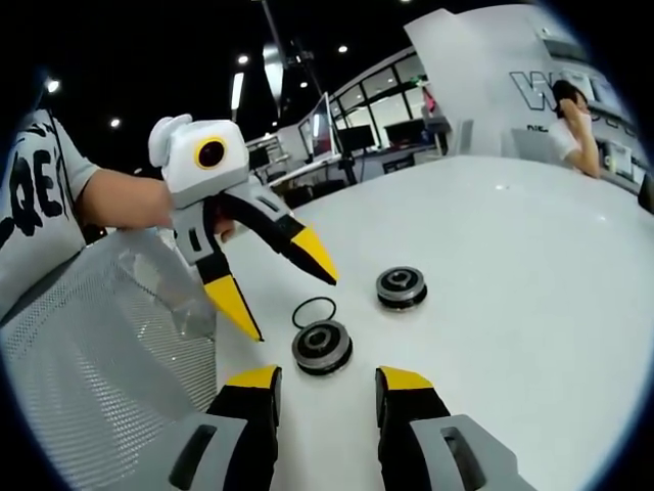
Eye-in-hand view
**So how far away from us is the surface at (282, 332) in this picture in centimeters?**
Close to 18.6 centimeters.

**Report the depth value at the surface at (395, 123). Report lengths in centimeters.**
It's roughly 297.3 centimeters from the lens.

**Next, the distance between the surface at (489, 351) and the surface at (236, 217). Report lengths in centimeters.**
~23.4 centimeters

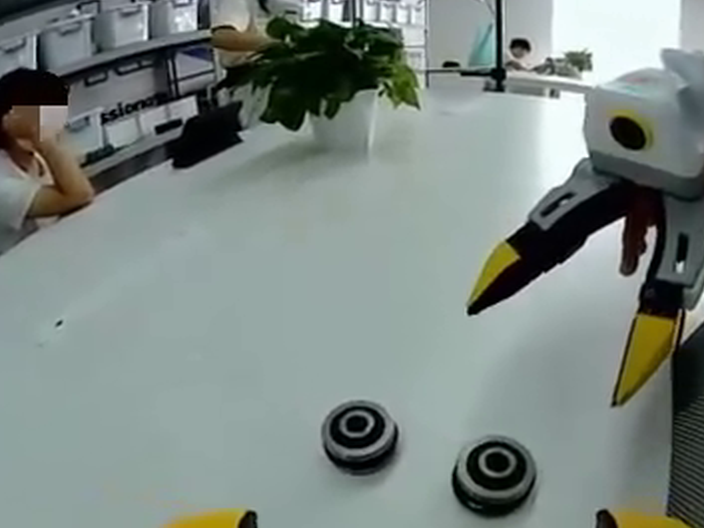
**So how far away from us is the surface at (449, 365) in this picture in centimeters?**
Close to 28.4 centimeters.

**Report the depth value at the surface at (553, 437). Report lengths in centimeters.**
It's roughly 21.5 centimeters from the lens.

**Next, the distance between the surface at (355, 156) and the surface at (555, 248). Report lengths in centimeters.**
~62.5 centimeters

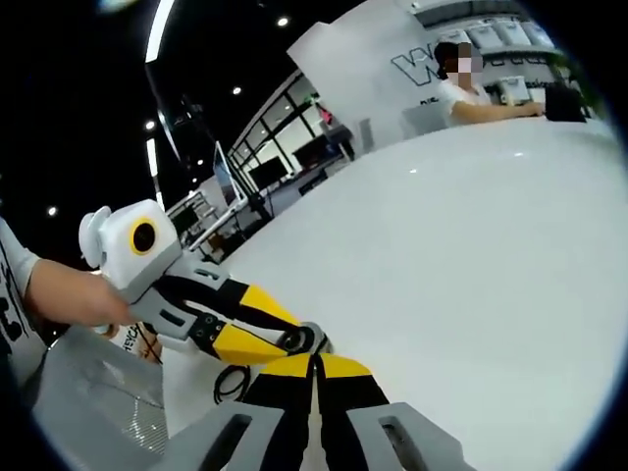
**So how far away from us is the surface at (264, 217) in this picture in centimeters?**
Close to 83.1 centimeters.

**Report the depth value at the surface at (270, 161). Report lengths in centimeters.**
It's roughly 267.7 centimeters from the lens.

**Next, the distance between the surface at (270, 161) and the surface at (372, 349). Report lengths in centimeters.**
~295.0 centimeters

